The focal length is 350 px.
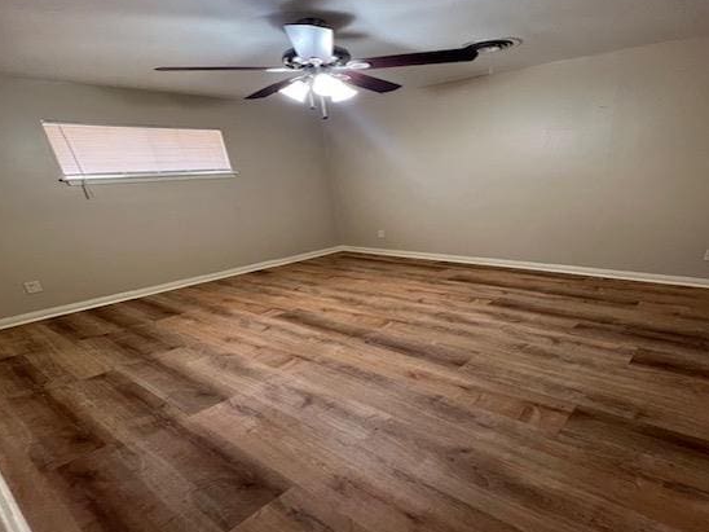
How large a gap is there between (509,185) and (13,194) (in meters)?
4.76

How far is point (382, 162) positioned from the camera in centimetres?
462

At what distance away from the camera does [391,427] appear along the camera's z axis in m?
1.64

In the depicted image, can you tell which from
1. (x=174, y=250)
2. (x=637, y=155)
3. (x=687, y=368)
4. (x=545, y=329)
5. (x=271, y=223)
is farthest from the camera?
(x=271, y=223)

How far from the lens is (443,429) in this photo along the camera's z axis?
1614 mm

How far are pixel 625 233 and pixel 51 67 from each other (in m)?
5.09

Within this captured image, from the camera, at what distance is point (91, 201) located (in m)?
3.35

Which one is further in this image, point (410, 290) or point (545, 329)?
point (410, 290)

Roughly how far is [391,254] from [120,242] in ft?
10.8

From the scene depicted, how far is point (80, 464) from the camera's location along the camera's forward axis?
1.50 meters

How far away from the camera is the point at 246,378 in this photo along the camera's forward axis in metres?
2.10

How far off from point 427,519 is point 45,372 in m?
2.52

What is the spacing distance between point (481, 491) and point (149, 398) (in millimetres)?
1728

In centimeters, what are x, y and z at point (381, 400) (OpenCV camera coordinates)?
(13, 69, 184)

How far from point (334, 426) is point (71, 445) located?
122cm

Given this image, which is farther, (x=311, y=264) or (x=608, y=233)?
(x=311, y=264)

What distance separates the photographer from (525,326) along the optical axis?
2.56 m

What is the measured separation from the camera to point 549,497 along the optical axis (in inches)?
49.8

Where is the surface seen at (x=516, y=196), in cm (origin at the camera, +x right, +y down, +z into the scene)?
(173, -76, 375)

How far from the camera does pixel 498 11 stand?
6.69 ft

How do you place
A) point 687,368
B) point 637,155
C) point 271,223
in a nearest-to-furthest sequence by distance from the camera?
point 687,368 < point 637,155 < point 271,223

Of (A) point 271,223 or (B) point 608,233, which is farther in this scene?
(A) point 271,223

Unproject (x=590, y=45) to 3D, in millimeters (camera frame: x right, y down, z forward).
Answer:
(1890, -1770, 2775)
